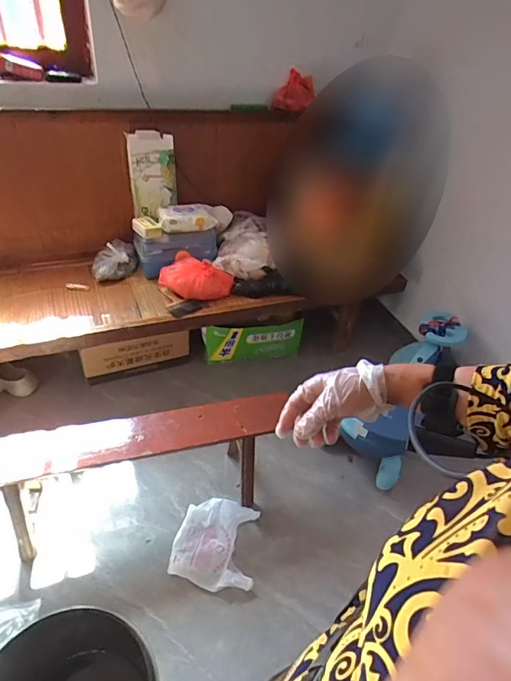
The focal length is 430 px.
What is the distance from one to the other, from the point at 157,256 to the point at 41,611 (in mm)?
1176

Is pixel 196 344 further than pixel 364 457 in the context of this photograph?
Yes

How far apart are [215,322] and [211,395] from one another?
0.393 metres

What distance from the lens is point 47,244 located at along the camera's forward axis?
1.722 metres

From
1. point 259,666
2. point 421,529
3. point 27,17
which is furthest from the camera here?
point 27,17

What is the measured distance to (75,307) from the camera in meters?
1.558

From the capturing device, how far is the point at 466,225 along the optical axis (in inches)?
47.07

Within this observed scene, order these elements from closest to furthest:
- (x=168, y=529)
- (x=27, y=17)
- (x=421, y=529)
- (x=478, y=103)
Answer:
1. (x=421, y=529)
2. (x=478, y=103)
3. (x=168, y=529)
4. (x=27, y=17)

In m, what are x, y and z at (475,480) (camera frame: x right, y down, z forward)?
(0.121, 0.077, 0.236)

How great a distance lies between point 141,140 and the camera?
1572 mm

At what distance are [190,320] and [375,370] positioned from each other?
3.809 feet

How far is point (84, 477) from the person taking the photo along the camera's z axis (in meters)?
1.432

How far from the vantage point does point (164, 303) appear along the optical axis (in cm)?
162.3

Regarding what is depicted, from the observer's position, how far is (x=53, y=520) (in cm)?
132.0

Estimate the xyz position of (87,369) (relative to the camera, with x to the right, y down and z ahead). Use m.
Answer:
(-0.670, 0.118, 1.715)

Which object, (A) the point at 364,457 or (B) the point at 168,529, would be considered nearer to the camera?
(B) the point at 168,529

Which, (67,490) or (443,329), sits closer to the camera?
(67,490)

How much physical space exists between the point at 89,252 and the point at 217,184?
66.2cm

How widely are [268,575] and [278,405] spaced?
49.4 centimetres

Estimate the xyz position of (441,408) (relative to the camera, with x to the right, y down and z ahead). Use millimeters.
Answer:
(200, 73, 461)

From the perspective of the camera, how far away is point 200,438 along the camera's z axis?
3.953 feet

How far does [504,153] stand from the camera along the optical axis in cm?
82.9

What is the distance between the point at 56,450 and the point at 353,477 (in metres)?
0.976
